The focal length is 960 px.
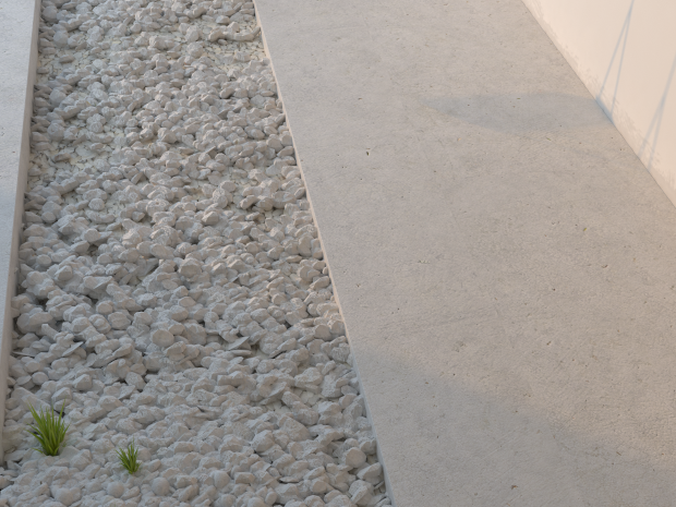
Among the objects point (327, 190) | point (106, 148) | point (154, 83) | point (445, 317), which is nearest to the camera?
point (445, 317)

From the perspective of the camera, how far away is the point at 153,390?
2.26 m

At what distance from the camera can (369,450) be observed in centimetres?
215

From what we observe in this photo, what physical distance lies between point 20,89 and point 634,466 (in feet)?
7.31

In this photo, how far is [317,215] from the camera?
2804 mm

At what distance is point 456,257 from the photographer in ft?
8.78

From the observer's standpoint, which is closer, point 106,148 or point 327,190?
point 327,190

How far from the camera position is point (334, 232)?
2.74m

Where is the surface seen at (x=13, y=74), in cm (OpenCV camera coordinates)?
(-108, -59, 325)

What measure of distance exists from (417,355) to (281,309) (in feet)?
1.28

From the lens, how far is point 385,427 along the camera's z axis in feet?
7.11

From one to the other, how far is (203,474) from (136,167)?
1.26 m

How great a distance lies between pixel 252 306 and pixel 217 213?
444 millimetres

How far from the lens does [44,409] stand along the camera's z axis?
2.19m

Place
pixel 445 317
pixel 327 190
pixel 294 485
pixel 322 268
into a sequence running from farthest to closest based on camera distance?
pixel 327 190 → pixel 322 268 → pixel 445 317 → pixel 294 485

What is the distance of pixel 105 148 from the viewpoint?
3.13 meters

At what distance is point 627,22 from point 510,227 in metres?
0.86

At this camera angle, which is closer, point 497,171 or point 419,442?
point 419,442

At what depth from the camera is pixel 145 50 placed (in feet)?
11.8

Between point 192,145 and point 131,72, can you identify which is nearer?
point 192,145

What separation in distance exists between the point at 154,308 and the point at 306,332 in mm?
409

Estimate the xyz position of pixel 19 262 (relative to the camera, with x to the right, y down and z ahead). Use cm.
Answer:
(-87, 2, 262)

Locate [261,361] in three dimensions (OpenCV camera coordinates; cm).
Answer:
(-19, 26, 234)
